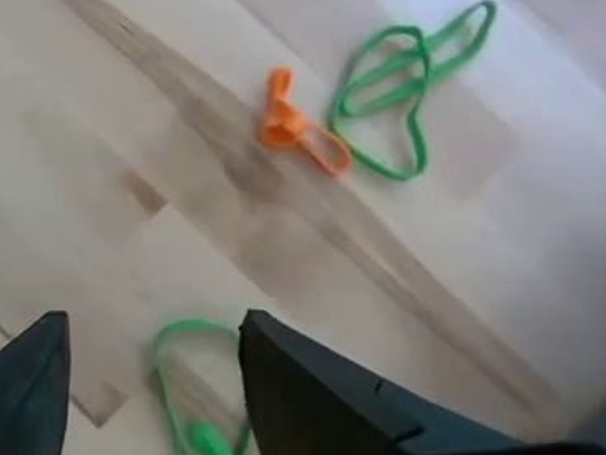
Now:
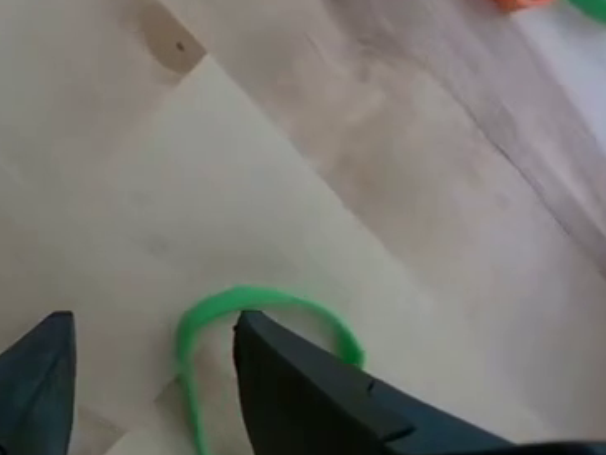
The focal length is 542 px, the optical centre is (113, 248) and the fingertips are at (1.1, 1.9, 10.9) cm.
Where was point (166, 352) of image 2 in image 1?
[145, 354]
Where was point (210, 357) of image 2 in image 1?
[177, 358]
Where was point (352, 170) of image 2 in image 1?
[249, 258]
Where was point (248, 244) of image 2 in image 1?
[191, 297]
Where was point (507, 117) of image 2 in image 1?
[340, 230]
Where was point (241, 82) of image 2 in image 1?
[185, 215]
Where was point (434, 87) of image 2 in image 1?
[294, 215]
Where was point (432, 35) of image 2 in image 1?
[290, 190]
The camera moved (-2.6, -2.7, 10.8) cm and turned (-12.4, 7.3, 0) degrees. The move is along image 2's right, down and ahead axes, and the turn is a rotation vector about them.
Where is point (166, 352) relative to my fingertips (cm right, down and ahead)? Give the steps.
Same point in image 1: (145, 354)
Lens distortion: small
Without the rotation = (145, 354) rotated by (12.4, -7.3, 0) degrees = (76, 235)
Parallax in y = 235 - 352 = -117 px
Pixels from centre = 235 - 248 = -13 px
Depth = (focal length · move down - pixels from centre · move ahead) / parallax = (542 · (-2.7) - (-13) · 10.8) / (-117) = (-1463.4 - (-140.4)) / (-117) = -1323 / (-117) = 11.3 cm
Right of the camera = (x - centre x) · depth / focal length = (166 - 113) · 11.3 / 542 = 1.1 cm
Down from the camera = (y - centre y) · depth / focal length = (352 - 248) · 11.3 / 542 = 2.2 cm
Offset = (right, down, depth) - fingertips = (1.1, 2.2, 11.3) - (1.1, 1.9, 10.9) = (0.0, 0.3, 0.4) cm
Between the fingers? yes
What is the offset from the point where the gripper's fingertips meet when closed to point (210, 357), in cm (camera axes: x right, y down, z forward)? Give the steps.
Same point in image 1: (177, 358)
Lens distortion: small
Without the rotation = (177, 358) rotated by (12.4, -7.3, 0) degrees = (107, 239)
Parallax in y = 239 - 357 = -118 px
Pixels from centre = 239 - 248 = -9 px
Depth = (focal length · move down - pixels from centre · move ahead) / parallax = (542 · (-2.7) - (-9) · 10.8) / (-118) = (-1463.4 - (-97.2)) / (-118) = -1366.2 / (-118) = 11.6 cm
Right of the camera = (x - centre x) · depth / focal length = (210 - 113) · 11.6 / 542 = 2.1 cm
Down from the camera = (y - centre y) · depth / focal length = (357 - 248) · 11.6 / 542 = 2.3 cm
Offset = (right, down, depth) - fingertips = (2.1, 2.3, 11.6) - (1.1, 1.9, 10.9) = (1.0, 0.4, 0.7) cm
Between the fingers? yes
